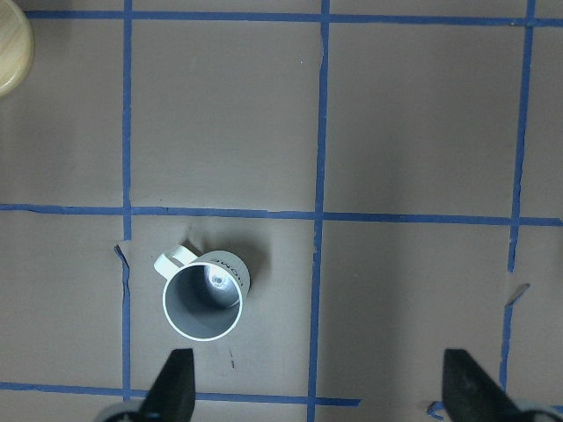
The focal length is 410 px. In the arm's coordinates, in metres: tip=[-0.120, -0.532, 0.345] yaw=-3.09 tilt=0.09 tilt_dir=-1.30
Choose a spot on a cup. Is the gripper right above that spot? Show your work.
Cup: at (206, 289)
Where the gripper would land: (301, 251)
Gap right in the image ≈ -0.123 m
Gap up in the image ≈ -0.047 m
Image right, in the arm's axes = (cos(yaw), sin(yaw)) = (cos(-3.09), sin(-3.09)) = (-0.999, -0.052)
Image up, in the arm's axes = (-sin(yaw), cos(yaw)) = (0.052, -0.999)
Move = gap right × image right + gap up × image up = -0.123 × (-0.999, -0.052) + (-0.047) × (0.052, -0.999) = (0.120, 0.053) m
New position = tip + move = (-0.120, -0.532) + (0.120, 0.053) = (0.000, -0.479) m
Length of the move = √(0.120² + 0.053²) = 0.131 m
Lined up (within 0.02 m)? 0.131 ≥ 0.02, so no
